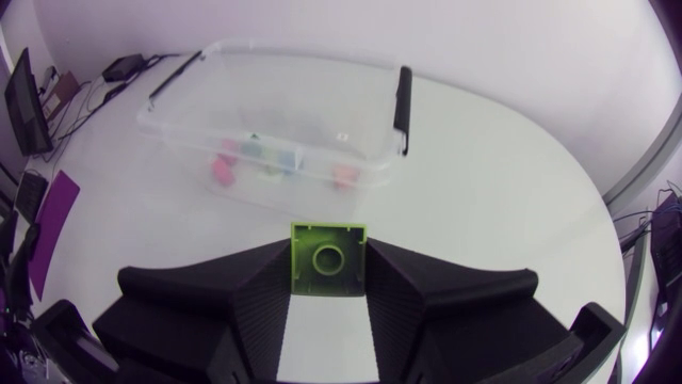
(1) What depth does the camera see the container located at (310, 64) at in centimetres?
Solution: 30.2 cm.
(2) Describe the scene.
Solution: A black two-fingered gripper holds a small green square piece with a round tube in its middle, above a white table. Beyond it is a clear plastic bin with black handles and some small colored pieces inside. A monitor, a keyboard and some cables are at the left, against a pale wall.
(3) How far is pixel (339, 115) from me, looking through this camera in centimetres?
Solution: 37.8 cm.
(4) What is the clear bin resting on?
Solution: The clear bin is on the white table.
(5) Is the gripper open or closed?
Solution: The gripper is closed around a small green piece.
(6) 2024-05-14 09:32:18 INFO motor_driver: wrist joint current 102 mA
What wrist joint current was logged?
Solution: 102 mA
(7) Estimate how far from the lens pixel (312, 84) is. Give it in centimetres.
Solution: 33.7 cm.
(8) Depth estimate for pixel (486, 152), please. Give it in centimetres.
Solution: 40.3 cm.
